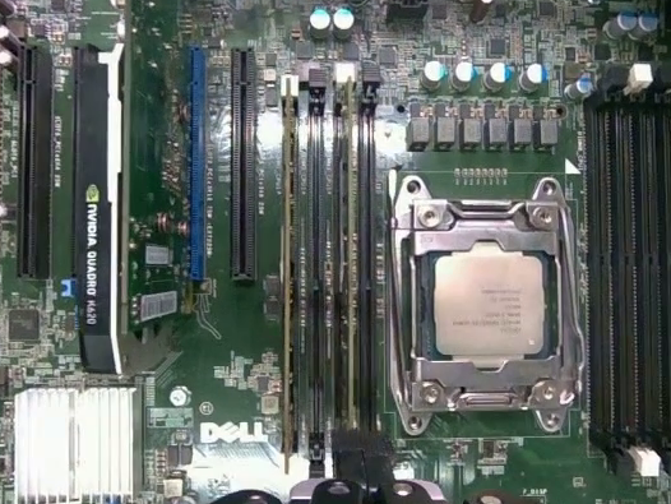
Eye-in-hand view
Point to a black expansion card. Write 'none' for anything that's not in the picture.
(98, 202)
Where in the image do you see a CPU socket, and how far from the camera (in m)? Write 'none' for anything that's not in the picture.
(491, 299), 0.20 m
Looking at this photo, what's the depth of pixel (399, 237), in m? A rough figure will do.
0.20
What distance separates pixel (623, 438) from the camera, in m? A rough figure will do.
0.20
